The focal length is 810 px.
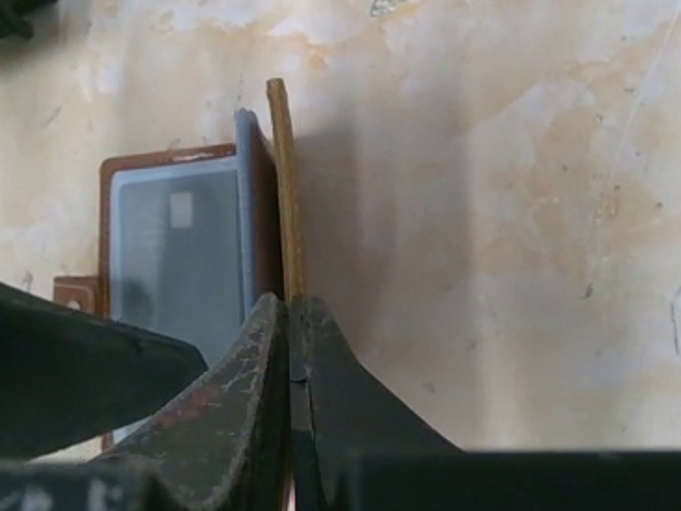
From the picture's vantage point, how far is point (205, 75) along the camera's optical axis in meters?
0.27

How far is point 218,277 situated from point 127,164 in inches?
2.23

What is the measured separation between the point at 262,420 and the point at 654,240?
5.53 inches

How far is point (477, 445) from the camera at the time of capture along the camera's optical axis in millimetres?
220

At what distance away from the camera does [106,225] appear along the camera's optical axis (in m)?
0.27

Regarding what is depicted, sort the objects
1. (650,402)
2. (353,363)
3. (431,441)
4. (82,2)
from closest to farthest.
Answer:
(431,441)
(353,363)
(650,402)
(82,2)

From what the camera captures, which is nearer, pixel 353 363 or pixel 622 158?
pixel 353 363

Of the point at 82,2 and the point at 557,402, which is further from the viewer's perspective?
the point at 82,2

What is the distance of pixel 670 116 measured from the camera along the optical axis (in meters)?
0.20

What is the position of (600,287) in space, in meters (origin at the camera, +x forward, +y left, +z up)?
(0.205, -0.065, -0.008)

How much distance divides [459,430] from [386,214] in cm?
6.3

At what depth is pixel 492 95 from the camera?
0.22 meters

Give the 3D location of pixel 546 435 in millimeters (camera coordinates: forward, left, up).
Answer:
(211, -53, -46)

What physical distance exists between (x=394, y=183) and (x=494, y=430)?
2.88 inches

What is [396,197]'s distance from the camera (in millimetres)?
232

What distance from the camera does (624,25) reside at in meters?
0.20

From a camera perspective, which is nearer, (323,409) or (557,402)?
(323,409)

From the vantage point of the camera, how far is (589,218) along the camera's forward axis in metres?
0.21

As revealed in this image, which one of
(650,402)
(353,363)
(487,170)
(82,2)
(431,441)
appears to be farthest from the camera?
(82,2)

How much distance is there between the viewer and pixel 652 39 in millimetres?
200

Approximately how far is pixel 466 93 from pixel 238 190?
0.240ft

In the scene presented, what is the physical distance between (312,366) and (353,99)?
5.77 inches

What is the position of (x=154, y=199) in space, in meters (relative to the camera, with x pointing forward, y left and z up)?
(0.259, 0.060, 0.018)
